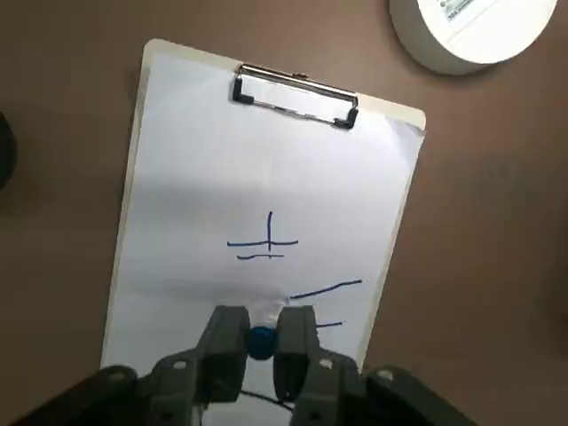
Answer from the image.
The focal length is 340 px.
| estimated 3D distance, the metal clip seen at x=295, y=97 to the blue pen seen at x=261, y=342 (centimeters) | 18.6 |
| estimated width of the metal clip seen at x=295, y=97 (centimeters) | 3.0 |
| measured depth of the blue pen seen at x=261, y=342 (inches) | 5.2 |
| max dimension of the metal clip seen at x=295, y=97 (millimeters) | 95 |
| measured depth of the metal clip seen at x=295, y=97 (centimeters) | 25.6 |
